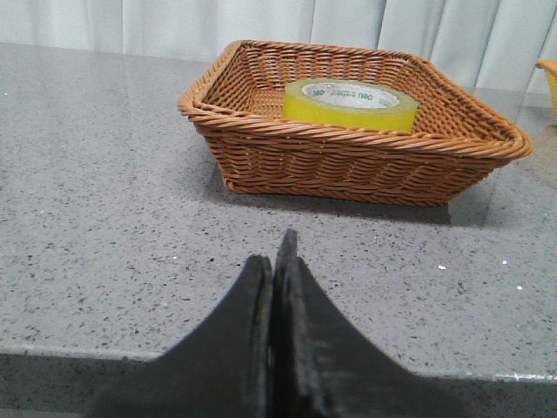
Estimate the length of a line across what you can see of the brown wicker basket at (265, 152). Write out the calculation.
True span ≈ 23.1 cm
Edge pixels: (181, 111), (528, 137)
Span in the image = √((528 − 181)² + (137 − 111)²) = 348 px
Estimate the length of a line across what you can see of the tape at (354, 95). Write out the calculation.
True span ≈ 10.3 cm
Edge pixels: (285, 96), (416, 111)
Span in the image = √((416 − 285)² + (111 − 96)²) = 132 px
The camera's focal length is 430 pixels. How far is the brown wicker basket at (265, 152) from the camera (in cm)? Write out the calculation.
Distance = focal length × true span ÷ span in the image = 430 × 23.1 ÷ 348 = 28.5 cm
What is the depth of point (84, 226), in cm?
26.4
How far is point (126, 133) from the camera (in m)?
0.409
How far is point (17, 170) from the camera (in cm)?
32.2
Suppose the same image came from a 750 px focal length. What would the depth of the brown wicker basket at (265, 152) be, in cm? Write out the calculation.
Distance = focal length × true span ÷ span in the image = 750 × 23.1 ÷ 348 = 49.8 cm
